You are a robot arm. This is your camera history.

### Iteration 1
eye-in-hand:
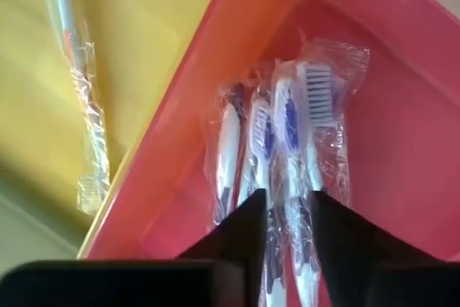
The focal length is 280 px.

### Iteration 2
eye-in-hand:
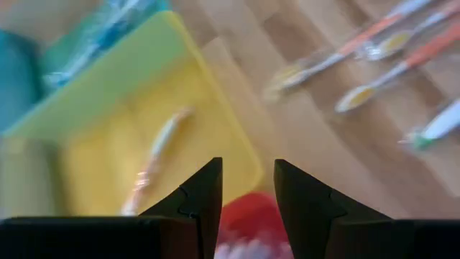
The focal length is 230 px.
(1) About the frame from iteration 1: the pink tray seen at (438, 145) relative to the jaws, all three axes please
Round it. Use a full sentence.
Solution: In the end effector's own frame, reaching the pink tray seen at (438, 145) takes a move of 8 cm to the right, 1 cm up and 4 cm forward.
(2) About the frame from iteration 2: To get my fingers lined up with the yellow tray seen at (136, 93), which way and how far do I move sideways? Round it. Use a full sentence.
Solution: Centering the tool tip on the yellow tray seen at (136, 93) calls for a sideways translation of 13 cm to the left.
